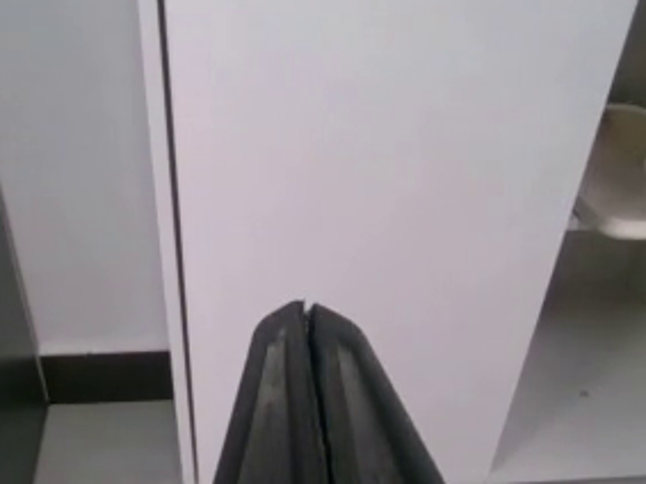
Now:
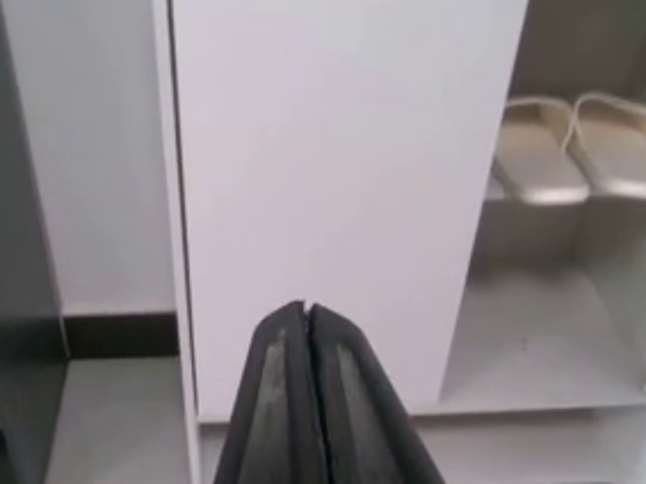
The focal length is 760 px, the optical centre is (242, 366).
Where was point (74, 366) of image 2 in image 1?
[53, 412]
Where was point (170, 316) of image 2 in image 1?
[163, 353]
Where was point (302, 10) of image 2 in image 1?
out of view
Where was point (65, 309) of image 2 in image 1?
[41, 347]
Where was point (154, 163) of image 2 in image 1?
[144, 181]
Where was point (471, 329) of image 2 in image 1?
[521, 377]
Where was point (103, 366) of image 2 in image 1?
[89, 412]
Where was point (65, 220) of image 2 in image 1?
[39, 247]
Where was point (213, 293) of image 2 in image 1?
[219, 353]
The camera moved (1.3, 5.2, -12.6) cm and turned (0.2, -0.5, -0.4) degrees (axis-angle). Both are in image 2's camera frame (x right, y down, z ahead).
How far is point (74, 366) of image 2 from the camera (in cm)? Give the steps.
Match in image 1: (53, 412)
Lens distortion: small
With the camera's turn undone = (53, 412) rotated by (-0.2, 0.5, 0.4) degrees = (60, 413)
Disparity in y = 413 - 366 = 47 px
Pixels from centre = 413 - 366 = 47 px
Depth = (focal length × move down - pixels from centre × move ahead) / disparity = (760 × 5.2 - 47 × (-12.6)) / 47 = (3952 - (-592.2)) / 47 = 4544.2 / 47 = 96.7 cm
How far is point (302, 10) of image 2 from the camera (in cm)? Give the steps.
Match in image 1: out of view, so can't triangulate
Depth by eye ≈ 46.9 cm
